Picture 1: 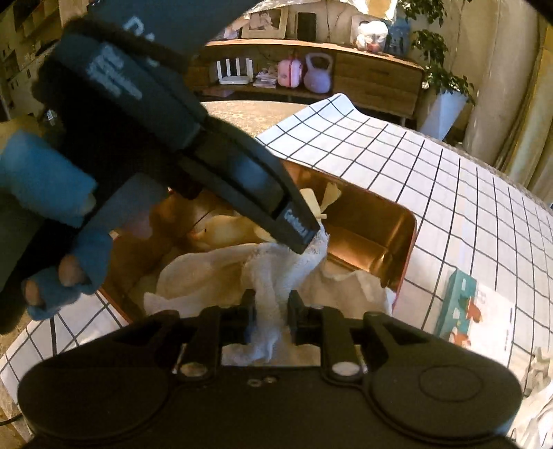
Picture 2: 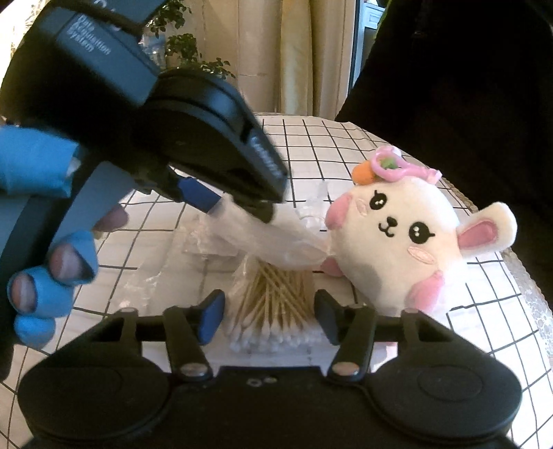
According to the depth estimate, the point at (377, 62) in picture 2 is 44.1 centimetres from the camera.
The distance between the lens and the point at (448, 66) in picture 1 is 104.6 centimetres.
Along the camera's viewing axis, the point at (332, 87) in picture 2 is 129.4 centimetres out.
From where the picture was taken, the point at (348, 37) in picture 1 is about 129.9 centimetres away.
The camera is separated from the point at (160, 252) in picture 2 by 21.2 centimetres.
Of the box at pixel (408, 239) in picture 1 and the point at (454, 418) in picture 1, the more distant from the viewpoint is the box at pixel (408, 239) in picture 1.
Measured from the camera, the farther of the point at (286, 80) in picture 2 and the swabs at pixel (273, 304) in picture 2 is the point at (286, 80) in picture 2.
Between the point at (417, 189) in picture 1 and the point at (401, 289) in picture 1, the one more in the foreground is the point at (401, 289) in picture 1.
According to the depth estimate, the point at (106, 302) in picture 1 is 19.3 centimetres from the camera.
